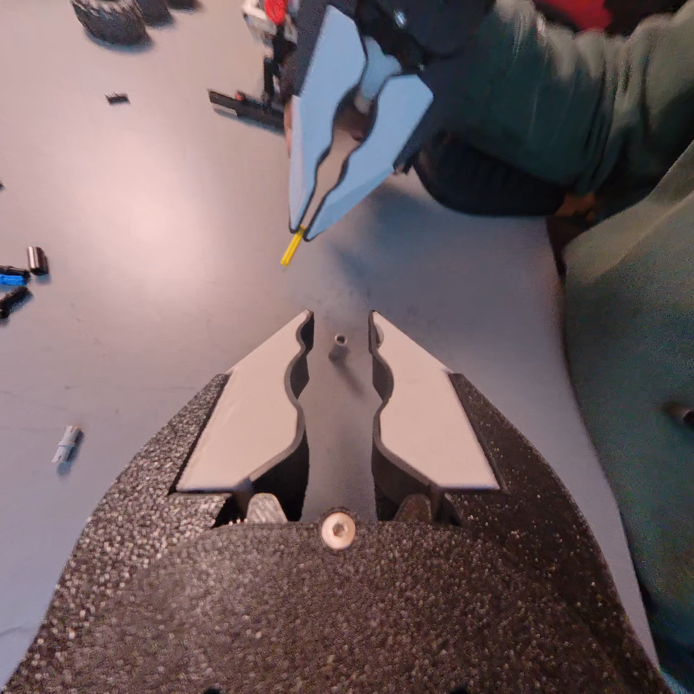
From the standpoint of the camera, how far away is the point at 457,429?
0.252 ft

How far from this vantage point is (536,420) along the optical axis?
0.209 metres

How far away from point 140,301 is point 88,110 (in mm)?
192

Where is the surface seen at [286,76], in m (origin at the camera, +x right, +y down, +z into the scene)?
(-0.036, -0.160, 0.172)

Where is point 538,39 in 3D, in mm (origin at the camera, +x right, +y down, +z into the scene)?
(150, -241, 228)

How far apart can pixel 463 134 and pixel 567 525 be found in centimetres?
33.3

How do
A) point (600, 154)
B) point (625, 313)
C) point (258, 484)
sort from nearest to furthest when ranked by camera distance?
point (258, 484) → point (625, 313) → point (600, 154)

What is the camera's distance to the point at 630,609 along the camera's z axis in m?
0.166

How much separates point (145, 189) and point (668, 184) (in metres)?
0.338

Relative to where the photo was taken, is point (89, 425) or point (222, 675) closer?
point (222, 675)

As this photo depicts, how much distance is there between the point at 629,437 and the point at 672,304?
88mm

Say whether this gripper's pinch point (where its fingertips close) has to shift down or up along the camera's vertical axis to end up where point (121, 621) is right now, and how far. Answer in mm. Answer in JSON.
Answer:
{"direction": "down", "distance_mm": 54}

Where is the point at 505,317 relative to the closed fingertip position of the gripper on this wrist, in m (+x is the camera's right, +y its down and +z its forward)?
(0.135, -0.010, 0.095)

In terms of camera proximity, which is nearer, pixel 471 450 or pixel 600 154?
pixel 471 450

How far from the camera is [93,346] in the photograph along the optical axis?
0.525 ft

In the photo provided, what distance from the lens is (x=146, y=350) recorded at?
0.544 feet

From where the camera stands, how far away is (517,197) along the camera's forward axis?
303mm

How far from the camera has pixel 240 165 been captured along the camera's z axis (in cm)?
25.0

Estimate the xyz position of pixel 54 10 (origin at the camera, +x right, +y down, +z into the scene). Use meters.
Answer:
(-0.281, -0.323, 0.279)

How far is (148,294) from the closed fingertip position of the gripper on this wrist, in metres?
0.128

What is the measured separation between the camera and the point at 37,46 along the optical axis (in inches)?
9.94

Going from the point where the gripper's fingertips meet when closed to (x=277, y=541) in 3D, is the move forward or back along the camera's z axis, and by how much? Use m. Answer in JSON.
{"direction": "back", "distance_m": 0.102}

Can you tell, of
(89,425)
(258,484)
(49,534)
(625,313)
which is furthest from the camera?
(625,313)

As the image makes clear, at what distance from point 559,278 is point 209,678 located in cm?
36.2

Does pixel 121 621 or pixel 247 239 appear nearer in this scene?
pixel 121 621

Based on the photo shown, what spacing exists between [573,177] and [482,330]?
0.739 ft

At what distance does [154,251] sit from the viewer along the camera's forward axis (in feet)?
0.639
